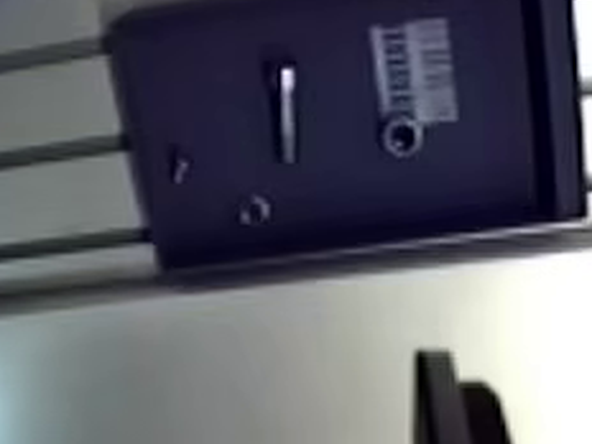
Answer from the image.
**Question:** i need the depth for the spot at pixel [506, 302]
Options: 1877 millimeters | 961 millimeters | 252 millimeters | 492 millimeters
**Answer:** 492 millimeters

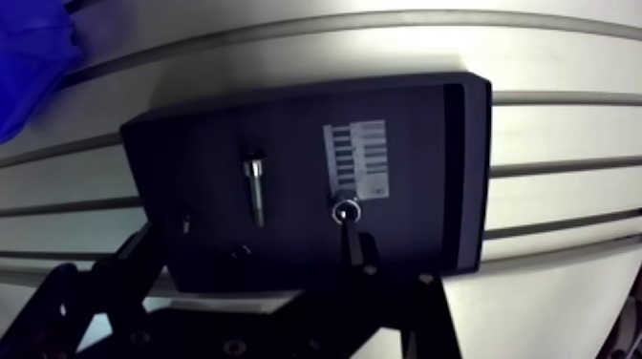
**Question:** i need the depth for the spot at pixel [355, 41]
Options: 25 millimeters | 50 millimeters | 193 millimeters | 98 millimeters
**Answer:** 193 millimeters

